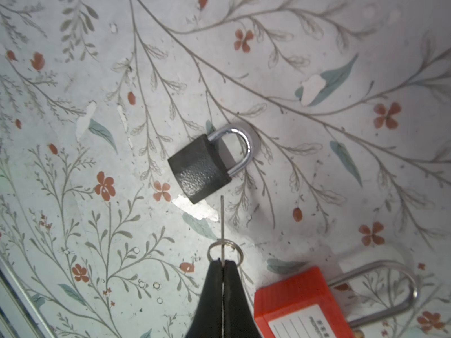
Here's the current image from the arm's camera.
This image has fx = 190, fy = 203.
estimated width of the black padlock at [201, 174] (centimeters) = 3.1
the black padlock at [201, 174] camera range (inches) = 4.5
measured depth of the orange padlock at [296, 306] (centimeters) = 10.5
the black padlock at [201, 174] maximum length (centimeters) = 5.1
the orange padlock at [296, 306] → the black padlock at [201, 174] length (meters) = 0.087
